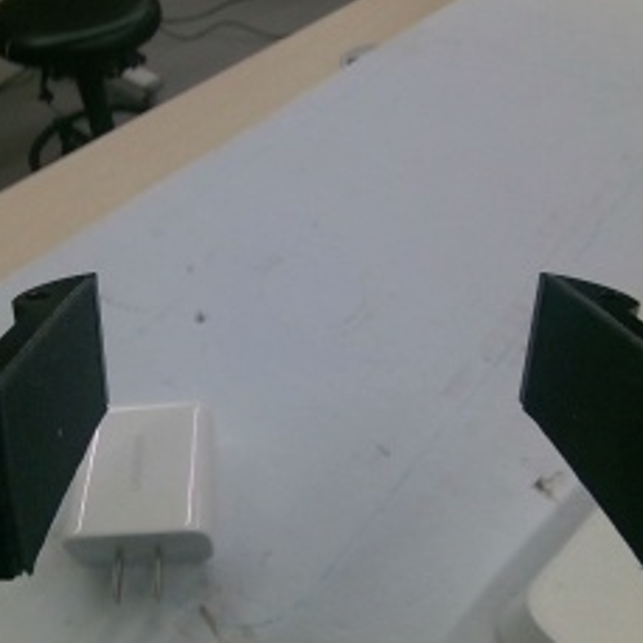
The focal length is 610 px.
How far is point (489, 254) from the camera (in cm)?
30.1
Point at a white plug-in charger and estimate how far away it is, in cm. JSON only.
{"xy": [138, 515], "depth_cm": 18.7}
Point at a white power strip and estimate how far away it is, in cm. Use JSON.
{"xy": [591, 602], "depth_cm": 16.7}
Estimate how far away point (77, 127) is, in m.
1.344
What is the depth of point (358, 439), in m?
0.235
